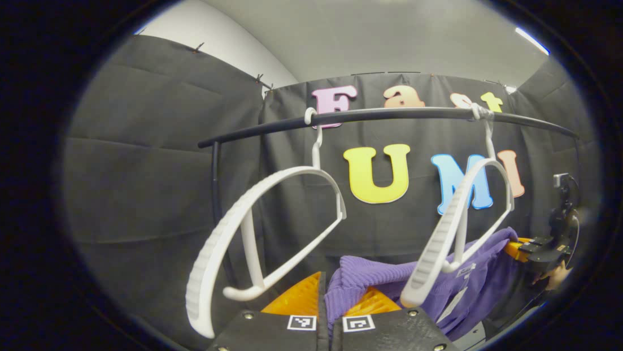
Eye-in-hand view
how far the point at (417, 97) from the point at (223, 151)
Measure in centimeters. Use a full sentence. The distance separating the point at (417, 97) and the point at (223, 151) is roughly 110.2 centimeters.
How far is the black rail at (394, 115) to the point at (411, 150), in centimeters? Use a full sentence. Between the black rail at (394, 115) and the point at (411, 150), the distance is 62.0 centimeters.
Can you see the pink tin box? no
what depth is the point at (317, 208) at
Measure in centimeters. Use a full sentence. The estimated depth of the point at (317, 208) from the camera is 79.0 centimeters.
